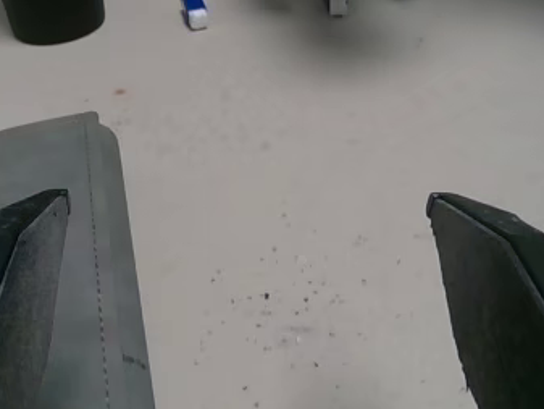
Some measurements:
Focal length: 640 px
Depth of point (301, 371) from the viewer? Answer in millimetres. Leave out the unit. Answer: 188
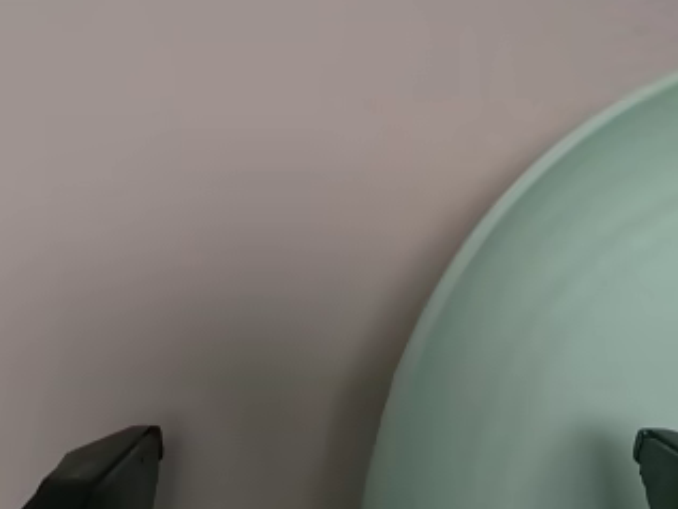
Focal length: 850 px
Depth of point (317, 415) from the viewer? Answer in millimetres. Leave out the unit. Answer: 138
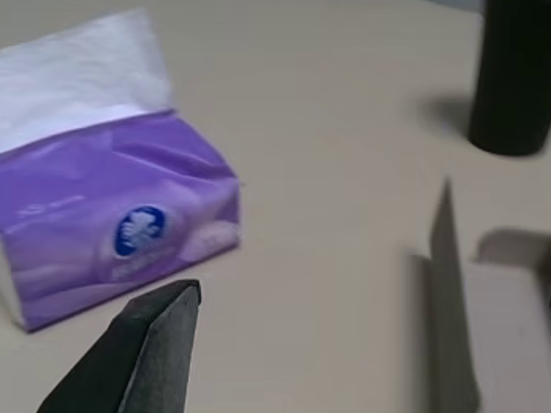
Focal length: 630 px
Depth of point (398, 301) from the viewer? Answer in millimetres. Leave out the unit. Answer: 305
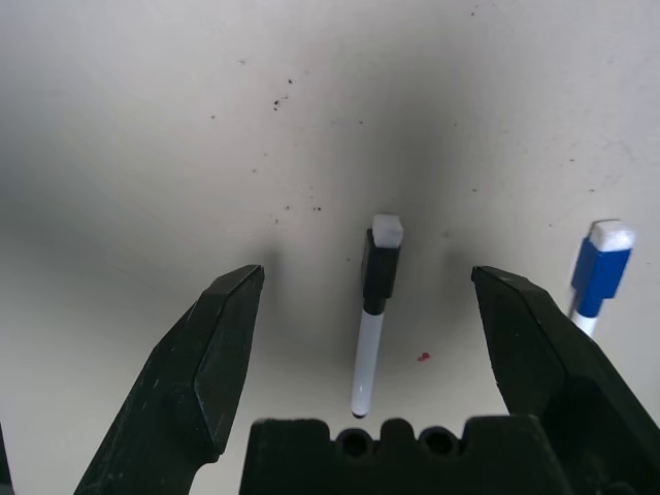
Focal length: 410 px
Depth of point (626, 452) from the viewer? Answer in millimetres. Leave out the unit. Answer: 68
